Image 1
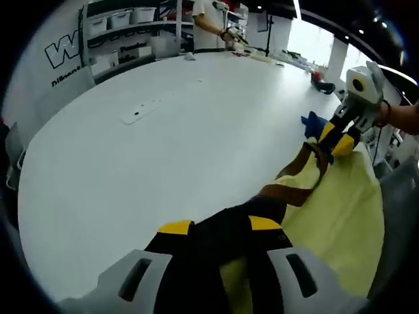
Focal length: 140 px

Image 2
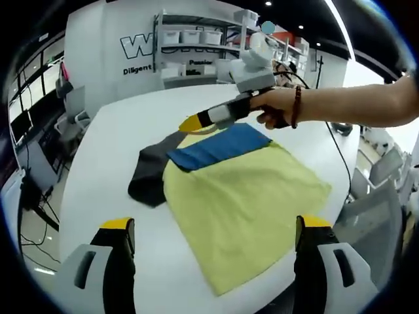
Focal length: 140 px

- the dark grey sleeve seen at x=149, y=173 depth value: 27.2 centimetres
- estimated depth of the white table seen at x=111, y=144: 37.9 centimetres
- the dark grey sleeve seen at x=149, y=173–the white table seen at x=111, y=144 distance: 24.8 centimetres
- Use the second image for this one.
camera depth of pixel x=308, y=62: 302.6 centimetres
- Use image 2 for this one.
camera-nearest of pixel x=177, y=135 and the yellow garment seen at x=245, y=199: the yellow garment seen at x=245, y=199
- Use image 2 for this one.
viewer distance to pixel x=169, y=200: 24.0 centimetres
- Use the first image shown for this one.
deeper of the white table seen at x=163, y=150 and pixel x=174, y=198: the white table seen at x=163, y=150
